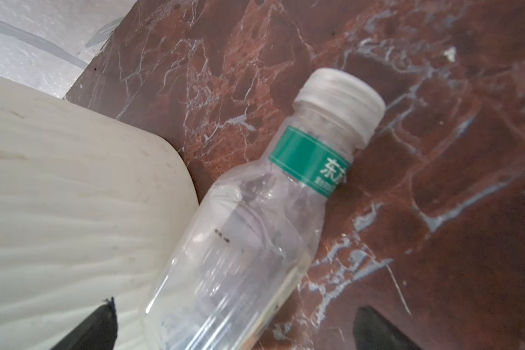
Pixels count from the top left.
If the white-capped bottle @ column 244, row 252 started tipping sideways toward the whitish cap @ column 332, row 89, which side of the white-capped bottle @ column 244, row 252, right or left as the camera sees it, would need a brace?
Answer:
right
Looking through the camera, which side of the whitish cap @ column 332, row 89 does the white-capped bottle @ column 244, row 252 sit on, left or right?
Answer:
left
